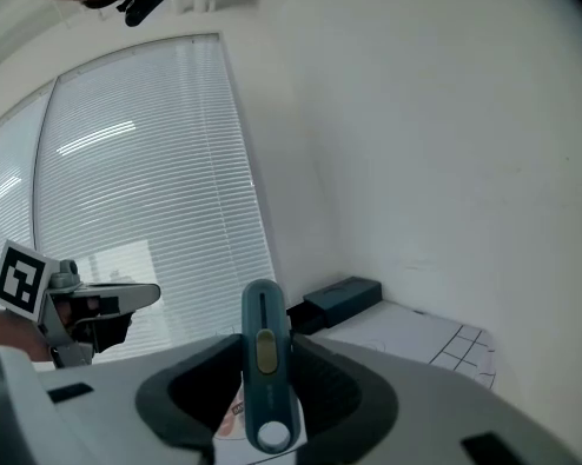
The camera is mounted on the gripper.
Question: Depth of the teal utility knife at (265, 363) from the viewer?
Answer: 87 mm.

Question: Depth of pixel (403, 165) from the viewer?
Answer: 428 mm.

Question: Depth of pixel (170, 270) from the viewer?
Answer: 578 mm.

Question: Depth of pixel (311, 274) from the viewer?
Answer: 737 mm.

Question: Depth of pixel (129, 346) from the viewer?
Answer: 464 mm.

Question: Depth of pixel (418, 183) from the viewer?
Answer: 401 mm.

